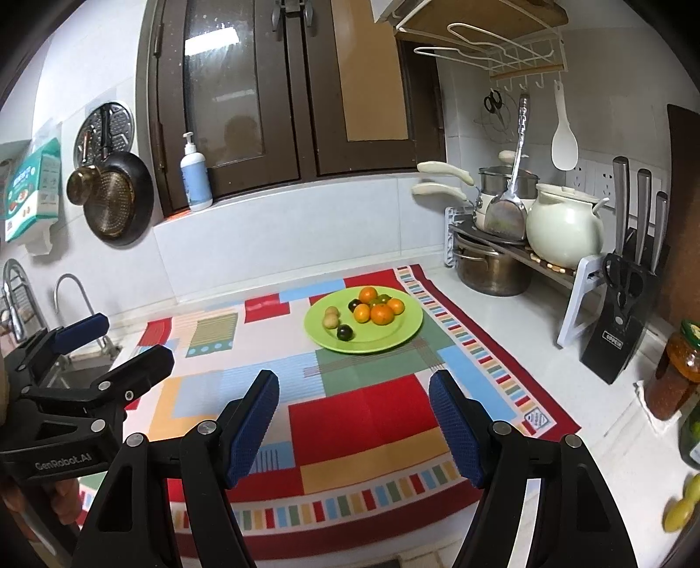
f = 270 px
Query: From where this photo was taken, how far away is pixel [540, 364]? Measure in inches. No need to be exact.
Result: 14 inches.
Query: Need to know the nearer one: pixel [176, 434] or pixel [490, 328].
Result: Pixel [176, 434].
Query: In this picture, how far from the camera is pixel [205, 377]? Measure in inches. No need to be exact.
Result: 16 inches.
